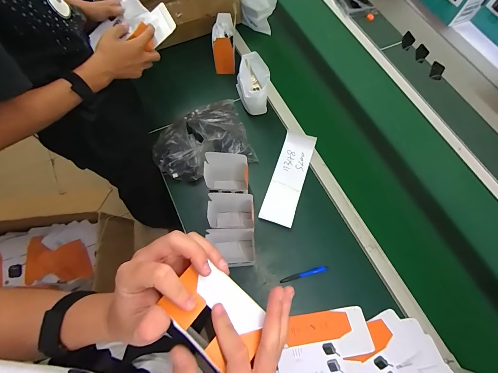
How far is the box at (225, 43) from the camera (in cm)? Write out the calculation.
Endpoints: (223, 12), (223, 75)
Real span: about 20.7 cm
Span in the image = 75 - 12 = 63 px
Focal length: about 270 px
Depth = focal length * real span / span in the image = 270 * 20.7 / 63 = 88.7 cm
